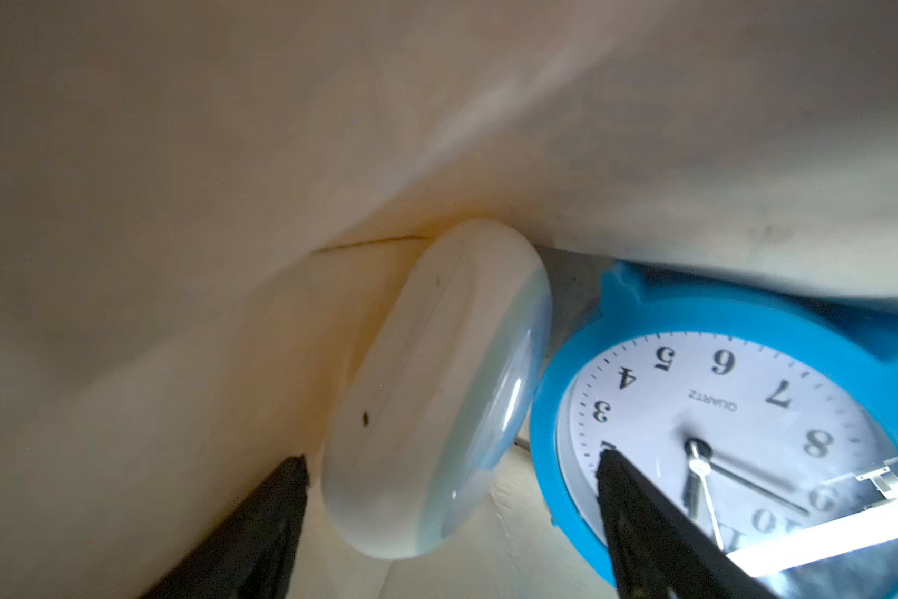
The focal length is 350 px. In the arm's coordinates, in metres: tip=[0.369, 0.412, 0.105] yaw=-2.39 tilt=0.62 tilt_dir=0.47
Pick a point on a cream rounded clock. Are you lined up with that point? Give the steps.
Cream rounded clock: at (431, 404)
Where the gripper would land if lowered straight down: (448, 480)
Gap right in the image ≈ -0.005 m
Gap up in the image ≈ 0.020 m
Image right, in the arm's axes = (cos(yaw), sin(yaw)) = (cos(-2.39), sin(-2.39)) = (-0.731, -0.683)
Image up, in the arm's axes = (-sin(yaw), cos(yaw)) = (0.683, -0.731)
Move = gap right × image right + gap up × image up = -0.005 × (-0.731, -0.683) + 0.020 × (0.683, -0.731) = (0.017, -0.011) m
New position = tip + move = (0.369, 0.412) + (0.017, -0.011) = (0.386, 0.401) m
Distance to move = √(0.017² + (-0.011)²) = 0.02025 m
Lined up (within 0.02 m)? 0.02025 ≥ 0.02, so no
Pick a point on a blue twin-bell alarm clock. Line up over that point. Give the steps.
Blue twin-bell alarm clock: at (731, 404)
Where the gripper would land if lowered straight down: (448, 480)
Gap right in the image ≈ 0.062 m
Gap up in the image ≈ 0.011 m
Image right, in the arm's axes = (cos(yaw), sin(yaw)) = (cos(-2.39), sin(-2.39)) = (-0.731, -0.683)
Image up, in the arm's axes = (-sin(yaw), cos(yaw)) = (0.683, -0.731)
Move = gap right × image right + gap up × image up = 0.062 × (-0.731, -0.683) + 0.011 × (0.683, -0.731) = (-0.038, -0.050) m
New position = tip + move = (0.369, 0.412) + (-0.038, -0.050) = (0.331, 0.362) m
Distance to move = √((-0.038)² + (-0.050)²) = 0.063 m
Lined up before the move (within 0.02 m)? 0.063 ≥ 0.02, so no
